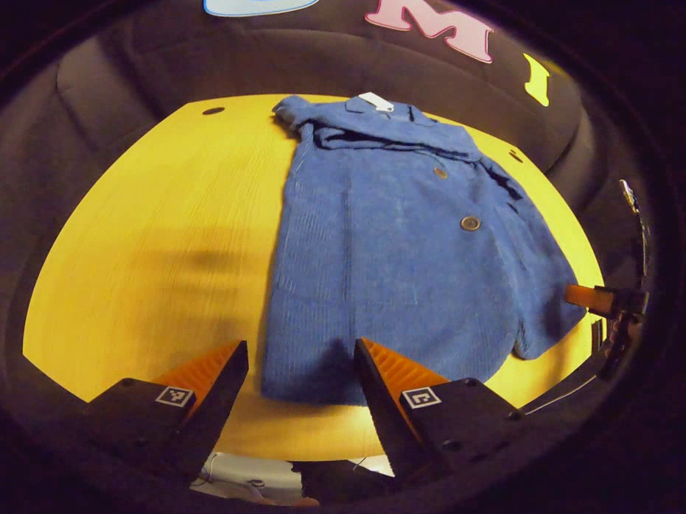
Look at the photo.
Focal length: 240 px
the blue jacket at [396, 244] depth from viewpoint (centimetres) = 21.7
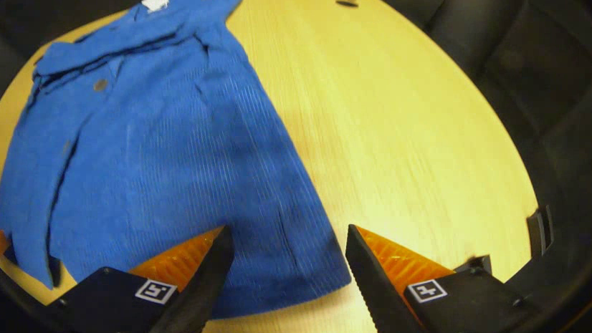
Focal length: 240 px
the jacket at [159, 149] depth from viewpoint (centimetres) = 18.4
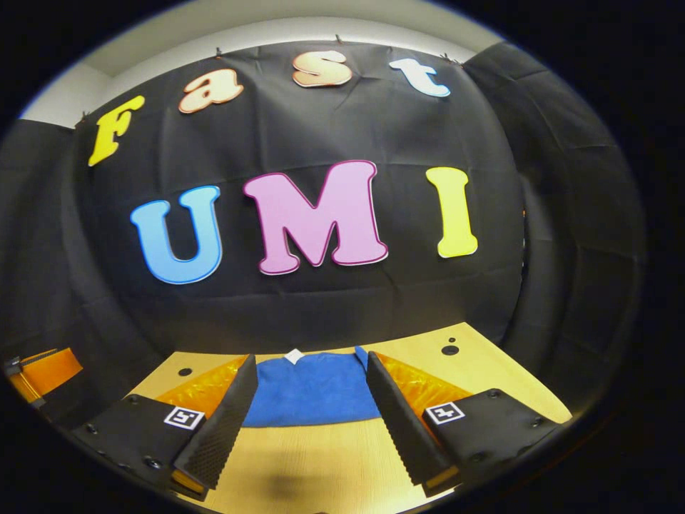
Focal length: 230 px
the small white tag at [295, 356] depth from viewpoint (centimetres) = 66.8
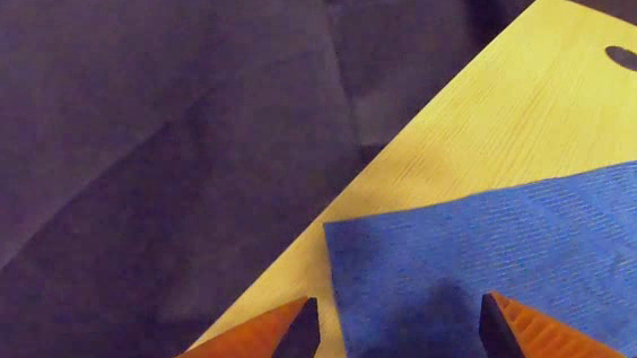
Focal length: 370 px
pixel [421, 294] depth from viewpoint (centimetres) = 16.1
